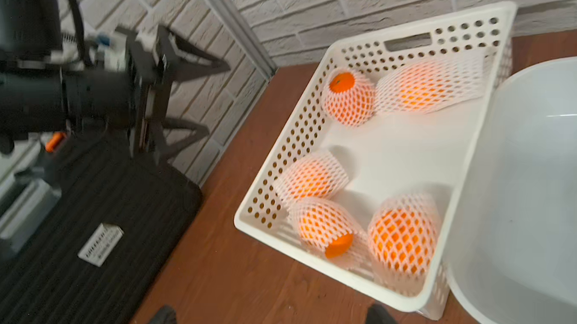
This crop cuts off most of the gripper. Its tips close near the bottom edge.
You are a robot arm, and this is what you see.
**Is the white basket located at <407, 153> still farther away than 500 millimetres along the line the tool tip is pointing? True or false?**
false

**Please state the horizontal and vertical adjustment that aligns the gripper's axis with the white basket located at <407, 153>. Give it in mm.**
right: 177 and down: 77

